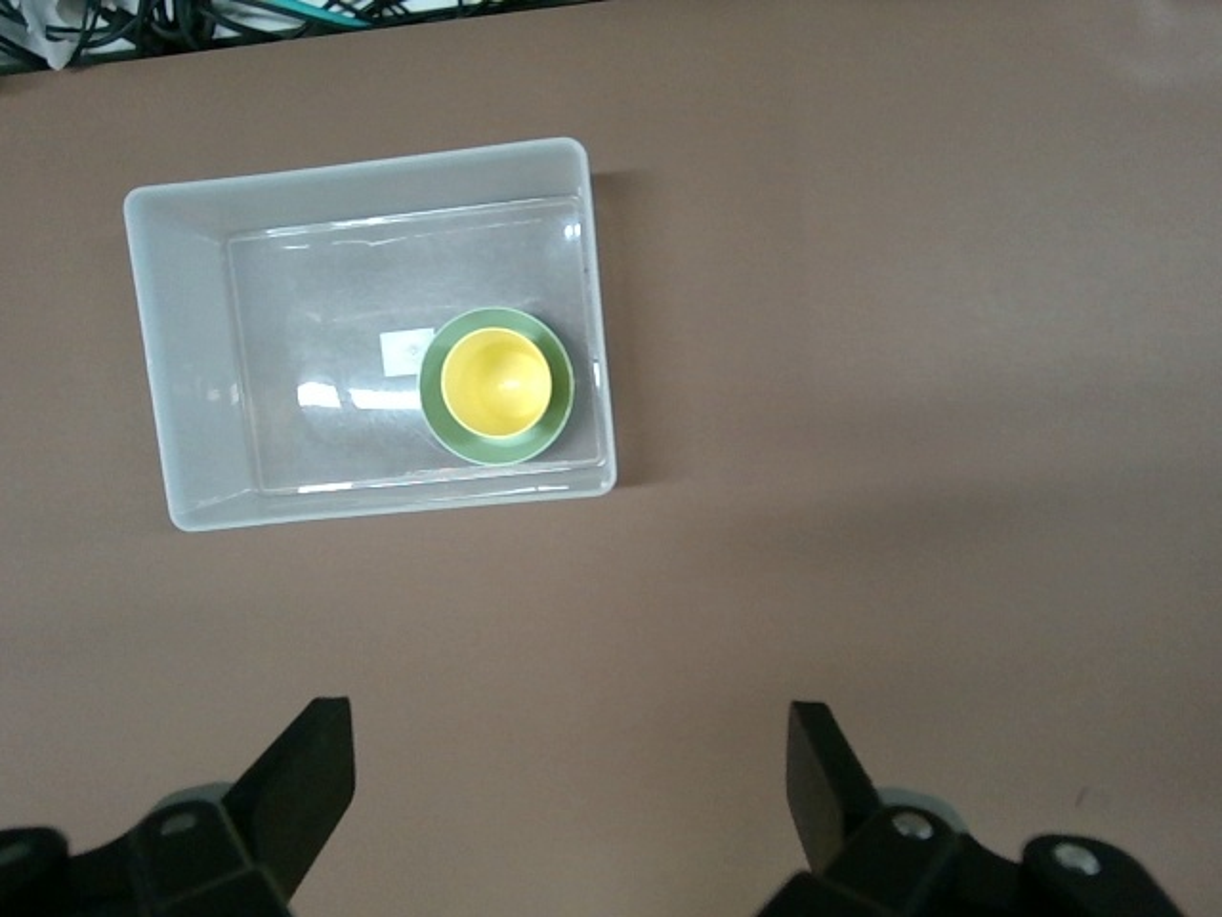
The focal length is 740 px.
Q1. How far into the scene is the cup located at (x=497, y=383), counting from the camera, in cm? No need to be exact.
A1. 57

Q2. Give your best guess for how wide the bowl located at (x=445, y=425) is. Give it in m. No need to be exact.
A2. 0.12

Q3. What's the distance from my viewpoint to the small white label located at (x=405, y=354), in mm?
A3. 610

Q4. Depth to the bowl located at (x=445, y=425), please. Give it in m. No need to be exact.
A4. 0.58

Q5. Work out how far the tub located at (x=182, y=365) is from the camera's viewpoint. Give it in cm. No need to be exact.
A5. 55

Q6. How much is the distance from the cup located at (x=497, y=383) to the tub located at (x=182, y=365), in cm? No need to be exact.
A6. 23

